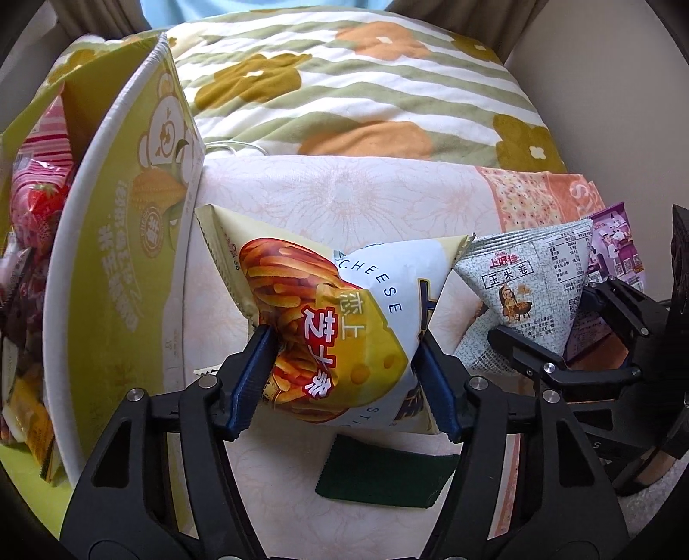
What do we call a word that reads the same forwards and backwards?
A word that reads the same both ways is called a palindrome.
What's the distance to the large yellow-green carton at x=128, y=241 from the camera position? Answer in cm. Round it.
Its depth is about 9 centimeters.
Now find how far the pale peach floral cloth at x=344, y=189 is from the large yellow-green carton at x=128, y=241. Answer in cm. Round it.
I get 16 centimeters.
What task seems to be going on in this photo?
Picking up snack packets
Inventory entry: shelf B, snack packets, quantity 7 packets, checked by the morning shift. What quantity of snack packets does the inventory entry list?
The entry lists 7 packets.
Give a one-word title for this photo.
Snacks
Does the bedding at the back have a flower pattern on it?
Yes, it does
